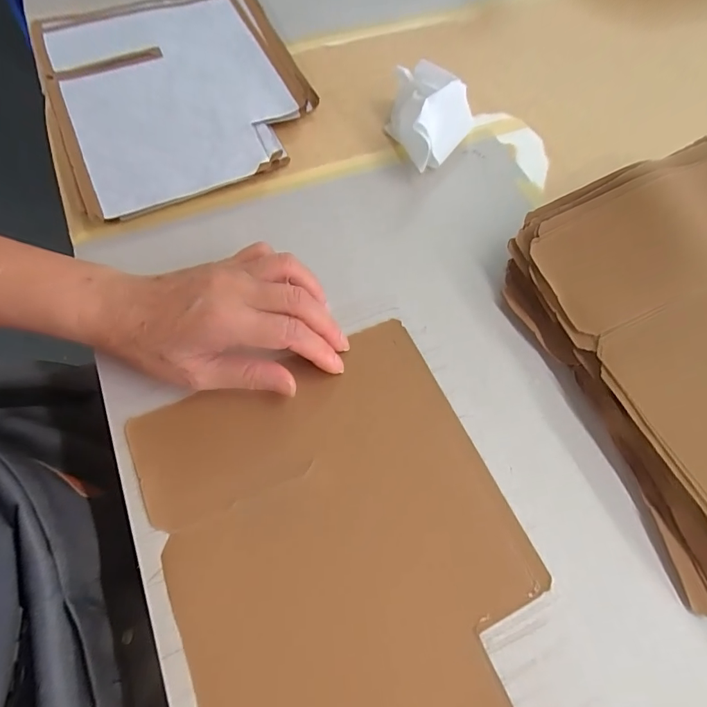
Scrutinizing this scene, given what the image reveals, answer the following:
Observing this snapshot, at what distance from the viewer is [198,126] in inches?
14.27

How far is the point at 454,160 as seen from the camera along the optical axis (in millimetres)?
385

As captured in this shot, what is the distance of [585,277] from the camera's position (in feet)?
0.97

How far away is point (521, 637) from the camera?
24.1 centimetres

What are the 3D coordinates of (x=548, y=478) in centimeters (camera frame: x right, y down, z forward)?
(12.3, 7.9, 27.8)

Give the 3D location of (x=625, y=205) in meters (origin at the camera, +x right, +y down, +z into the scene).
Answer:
(0.184, -0.100, 0.294)

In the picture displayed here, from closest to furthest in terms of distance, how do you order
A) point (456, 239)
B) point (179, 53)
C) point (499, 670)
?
1. point (499, 670)
2. point (456, 239)
3. point (179, 53)

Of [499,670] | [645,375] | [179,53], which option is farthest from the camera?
[179,53]

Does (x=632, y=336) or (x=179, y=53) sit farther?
(x=179, y=53)

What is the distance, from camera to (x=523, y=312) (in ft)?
1.04

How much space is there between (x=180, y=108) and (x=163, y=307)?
22.2cm

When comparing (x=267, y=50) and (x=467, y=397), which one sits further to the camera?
(x=267, y=50)

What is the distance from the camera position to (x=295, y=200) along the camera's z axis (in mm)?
355

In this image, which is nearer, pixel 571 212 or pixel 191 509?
pixel 191 509

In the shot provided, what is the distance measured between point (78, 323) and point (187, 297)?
0.222 ft

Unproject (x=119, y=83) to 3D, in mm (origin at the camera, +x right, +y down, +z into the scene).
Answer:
(-203, -235, 380)

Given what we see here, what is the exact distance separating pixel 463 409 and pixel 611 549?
0.382ft

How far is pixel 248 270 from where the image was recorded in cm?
27.4

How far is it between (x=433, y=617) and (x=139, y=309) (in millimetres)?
244

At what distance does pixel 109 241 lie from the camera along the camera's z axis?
33.5 cm

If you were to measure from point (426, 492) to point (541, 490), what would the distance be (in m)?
0.07

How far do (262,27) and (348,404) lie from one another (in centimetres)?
36.9

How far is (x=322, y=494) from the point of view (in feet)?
0.88
